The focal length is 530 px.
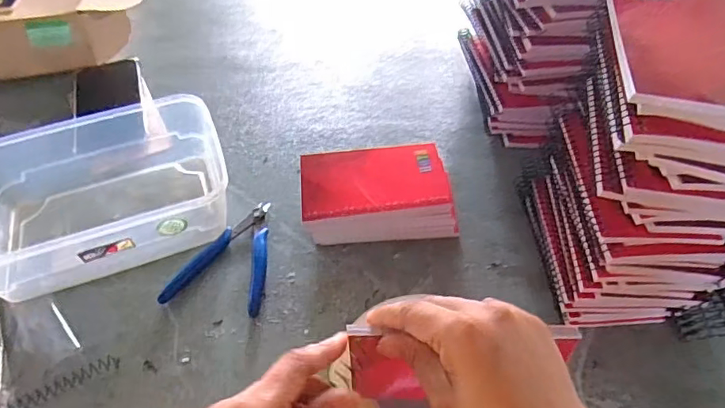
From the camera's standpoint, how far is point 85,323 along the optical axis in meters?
0.462

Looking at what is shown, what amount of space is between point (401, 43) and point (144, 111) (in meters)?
0.350

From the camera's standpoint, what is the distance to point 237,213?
1.762 feet

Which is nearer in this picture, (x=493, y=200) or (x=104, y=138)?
(x=493, y=200)

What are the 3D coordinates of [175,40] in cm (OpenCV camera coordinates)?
(-27.1, -23.7, 76.5)

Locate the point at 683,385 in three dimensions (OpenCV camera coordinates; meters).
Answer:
(0.243, 0.137, 0.397)

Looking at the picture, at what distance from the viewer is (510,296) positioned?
1.492ft

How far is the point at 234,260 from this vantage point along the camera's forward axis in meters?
0.492

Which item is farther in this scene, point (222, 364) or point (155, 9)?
point (155, 9)

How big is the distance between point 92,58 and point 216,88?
183 millimetres

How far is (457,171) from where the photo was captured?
55.5 centimetres

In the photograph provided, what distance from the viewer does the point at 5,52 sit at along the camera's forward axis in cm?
68.3

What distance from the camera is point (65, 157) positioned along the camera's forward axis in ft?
1.910

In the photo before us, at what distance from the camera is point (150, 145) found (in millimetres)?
606

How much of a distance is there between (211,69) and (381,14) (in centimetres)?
26.6

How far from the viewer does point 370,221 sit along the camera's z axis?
0.496 m

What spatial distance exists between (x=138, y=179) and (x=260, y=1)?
1.327 feet

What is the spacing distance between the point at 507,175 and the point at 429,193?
0.416 ft

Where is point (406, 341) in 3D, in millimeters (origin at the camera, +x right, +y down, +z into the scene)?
(24, 75, 288)

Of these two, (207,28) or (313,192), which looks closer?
(313,192)

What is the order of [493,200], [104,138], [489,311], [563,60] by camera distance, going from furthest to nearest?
[104,138] → [493,200] → [563,60] → [489,311]

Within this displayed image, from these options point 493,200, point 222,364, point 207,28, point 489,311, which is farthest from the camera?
point 207,28

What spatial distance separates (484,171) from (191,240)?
0.995 ft
